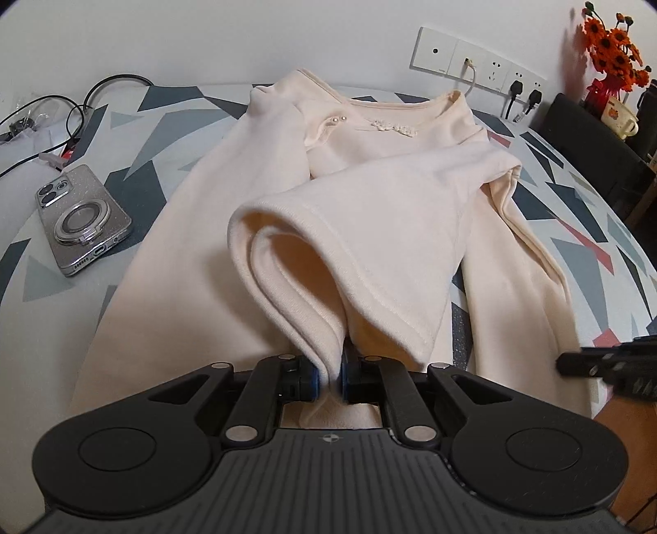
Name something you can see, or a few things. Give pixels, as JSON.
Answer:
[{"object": "geometric-patterned bench", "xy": [607, 246]}]

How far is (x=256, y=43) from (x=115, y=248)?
0.40 metres

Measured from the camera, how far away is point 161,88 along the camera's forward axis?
0.38 metres

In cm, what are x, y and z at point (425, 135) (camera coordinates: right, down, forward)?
(10.7, -15.5, 31.0)

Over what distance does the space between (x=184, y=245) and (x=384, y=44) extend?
49.8 centimetres

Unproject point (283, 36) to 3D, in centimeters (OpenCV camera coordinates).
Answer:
(-7.7, -38.4, 38.6)

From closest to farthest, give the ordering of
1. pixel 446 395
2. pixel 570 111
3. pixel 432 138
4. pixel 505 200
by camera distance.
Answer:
pixel 446 395 < pixel 505 200 < pixel 432 138 < pixel 570 111

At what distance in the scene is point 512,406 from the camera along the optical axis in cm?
6.3

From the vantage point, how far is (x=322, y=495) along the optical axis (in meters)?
0.04

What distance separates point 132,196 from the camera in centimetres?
23.4

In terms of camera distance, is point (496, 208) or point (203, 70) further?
point (203, 70)

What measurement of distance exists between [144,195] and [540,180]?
544 mm

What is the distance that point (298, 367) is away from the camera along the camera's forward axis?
0.10 metres

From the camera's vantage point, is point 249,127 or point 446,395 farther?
point 249,127

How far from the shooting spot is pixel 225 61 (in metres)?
0.39

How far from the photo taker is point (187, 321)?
6.27 inches

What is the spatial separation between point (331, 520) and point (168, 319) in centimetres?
15.3

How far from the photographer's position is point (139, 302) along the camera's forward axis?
0.16 m
